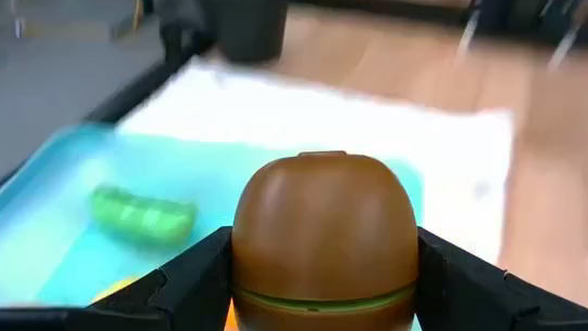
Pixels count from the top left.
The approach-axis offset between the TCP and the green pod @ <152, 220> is 123 mm.
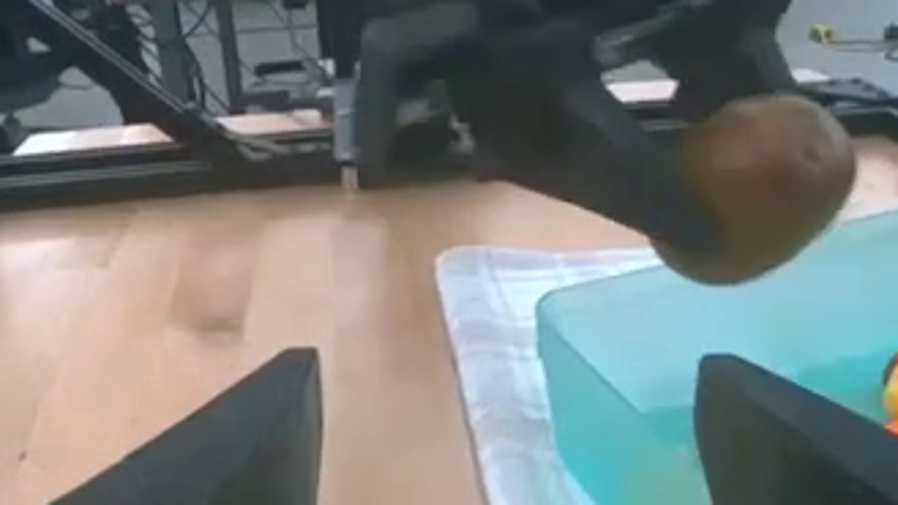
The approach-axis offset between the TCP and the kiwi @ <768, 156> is 141 mm.
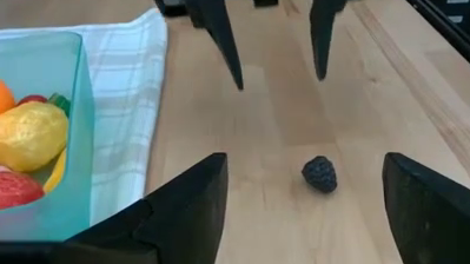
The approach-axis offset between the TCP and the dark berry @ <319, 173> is 149 mm.
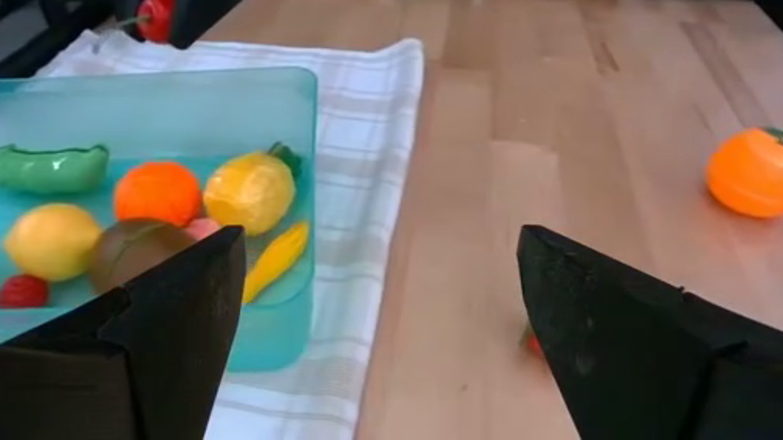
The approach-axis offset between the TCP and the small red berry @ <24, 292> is 128 mm.
